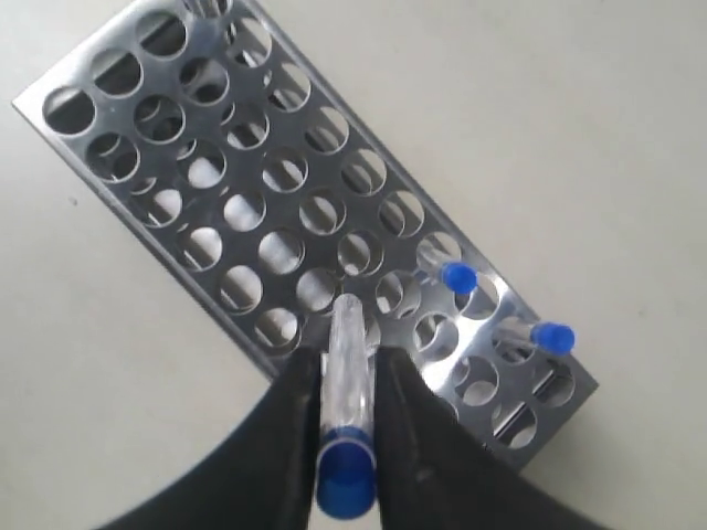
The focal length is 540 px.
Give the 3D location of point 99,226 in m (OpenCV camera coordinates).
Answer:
(-0.144, -0.008, 0.313)

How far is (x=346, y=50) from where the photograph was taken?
1.114 ft

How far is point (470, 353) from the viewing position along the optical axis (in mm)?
251

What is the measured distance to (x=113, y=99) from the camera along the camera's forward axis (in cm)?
23.4

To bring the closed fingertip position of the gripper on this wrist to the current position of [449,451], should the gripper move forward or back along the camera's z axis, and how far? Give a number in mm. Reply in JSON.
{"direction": "back", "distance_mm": 43}

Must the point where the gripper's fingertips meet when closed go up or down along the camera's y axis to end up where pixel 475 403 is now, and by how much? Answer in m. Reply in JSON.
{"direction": "down", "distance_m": 0.042}

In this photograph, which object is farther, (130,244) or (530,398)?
(130,244)

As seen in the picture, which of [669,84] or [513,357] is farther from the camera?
[669,84]

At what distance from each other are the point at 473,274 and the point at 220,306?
0.108 m

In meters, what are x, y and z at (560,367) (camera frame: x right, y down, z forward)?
(0.098, 0.059, 0.257)

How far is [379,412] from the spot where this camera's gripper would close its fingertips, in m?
0.017

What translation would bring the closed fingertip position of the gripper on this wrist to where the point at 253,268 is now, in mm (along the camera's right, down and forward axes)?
(-43, -20, 119)

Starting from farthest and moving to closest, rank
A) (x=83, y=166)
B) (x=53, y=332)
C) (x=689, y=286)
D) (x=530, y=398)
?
(x=689, y=286), (x=53, y=332), (x=530, y=398), (x=83, y=166)

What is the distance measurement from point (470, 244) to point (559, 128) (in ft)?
0.501

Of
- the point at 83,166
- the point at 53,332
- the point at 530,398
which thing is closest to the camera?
the point at 83,166

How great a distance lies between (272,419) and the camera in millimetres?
85

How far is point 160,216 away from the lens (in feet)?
0.778

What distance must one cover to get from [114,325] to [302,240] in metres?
0.139

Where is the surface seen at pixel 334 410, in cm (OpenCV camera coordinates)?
(-0.3, 3.2, 10.3)

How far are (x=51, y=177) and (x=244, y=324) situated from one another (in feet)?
0.528

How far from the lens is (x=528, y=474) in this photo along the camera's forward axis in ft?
1.113

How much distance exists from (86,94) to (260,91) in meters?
0.072

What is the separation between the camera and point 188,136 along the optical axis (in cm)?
23.9

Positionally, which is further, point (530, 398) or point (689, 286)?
point (689, 286)

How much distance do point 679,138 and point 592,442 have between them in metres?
0.209

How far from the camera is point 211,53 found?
24.1 centimetres

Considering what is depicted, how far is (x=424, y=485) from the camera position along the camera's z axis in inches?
2.70
